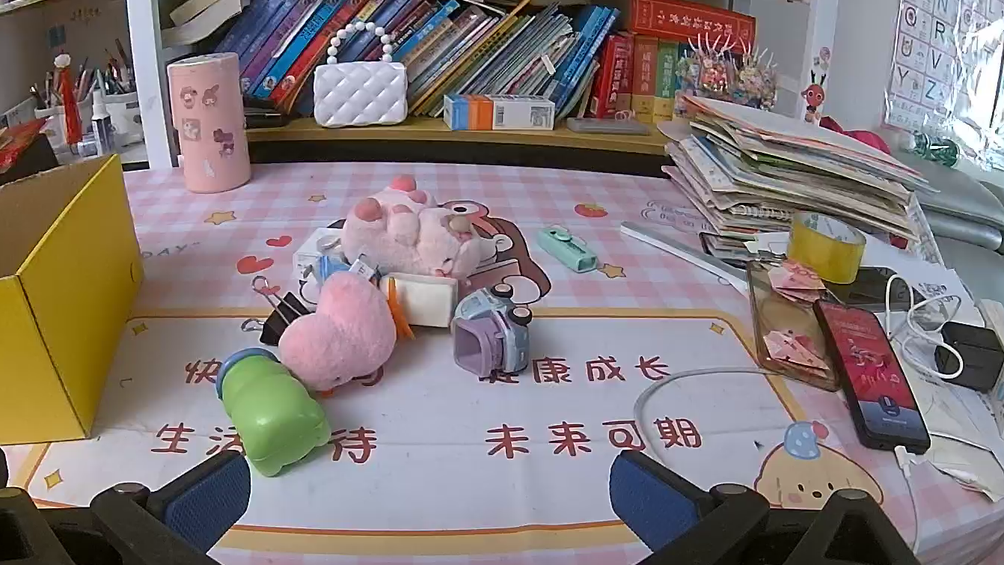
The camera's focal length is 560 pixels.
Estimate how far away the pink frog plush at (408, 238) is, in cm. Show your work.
Real size: about 9.9 cm
Edge pixels: (358, 202), (463, 278)
Apparent size = sqrt((463 - 358)^2 + (278 - 202)^2) = 130 px
Distance from the camera = focal length * real size / apparent size = 560 * 9.9 / 130 = 42.6 cm
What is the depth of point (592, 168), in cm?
74.9
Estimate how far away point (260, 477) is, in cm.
29.5
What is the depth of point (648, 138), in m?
0.76
